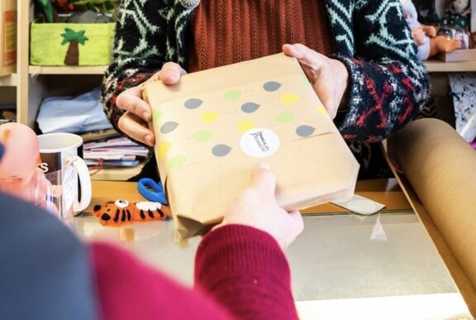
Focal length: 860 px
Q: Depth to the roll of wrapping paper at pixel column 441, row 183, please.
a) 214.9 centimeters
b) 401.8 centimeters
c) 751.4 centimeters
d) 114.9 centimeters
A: d)
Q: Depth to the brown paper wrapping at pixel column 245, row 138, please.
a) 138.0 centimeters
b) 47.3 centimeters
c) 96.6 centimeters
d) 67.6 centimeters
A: c)
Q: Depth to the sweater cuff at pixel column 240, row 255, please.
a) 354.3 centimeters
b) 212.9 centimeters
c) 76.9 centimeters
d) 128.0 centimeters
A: c)
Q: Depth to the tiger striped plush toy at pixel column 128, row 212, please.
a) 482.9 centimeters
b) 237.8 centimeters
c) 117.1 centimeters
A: c)
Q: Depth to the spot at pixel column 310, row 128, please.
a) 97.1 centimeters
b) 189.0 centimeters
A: a)
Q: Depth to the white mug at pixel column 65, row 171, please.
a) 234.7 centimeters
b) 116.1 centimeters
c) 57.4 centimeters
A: b)
